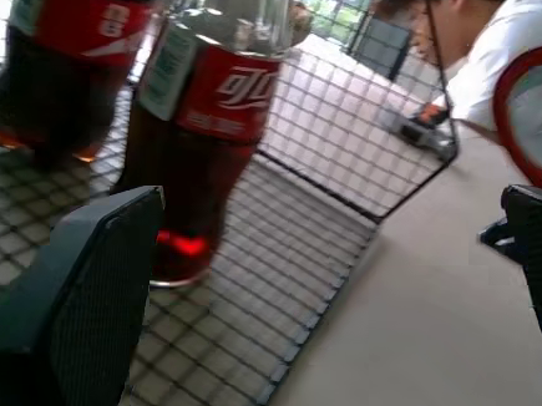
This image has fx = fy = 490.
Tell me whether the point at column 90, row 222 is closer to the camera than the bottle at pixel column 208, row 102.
yes

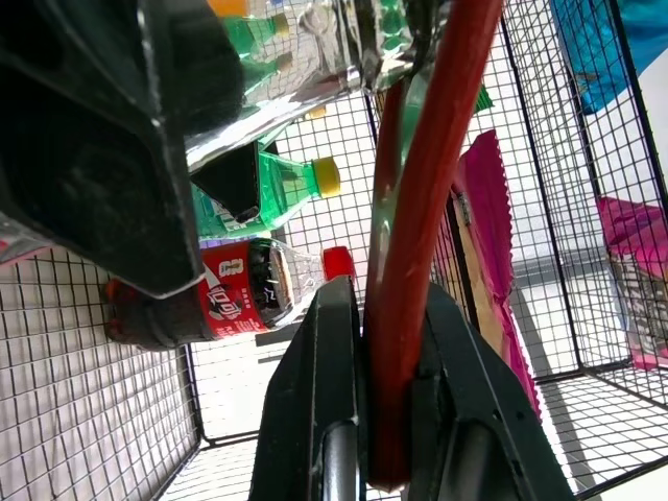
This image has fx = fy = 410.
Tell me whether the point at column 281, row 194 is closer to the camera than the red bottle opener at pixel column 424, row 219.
no

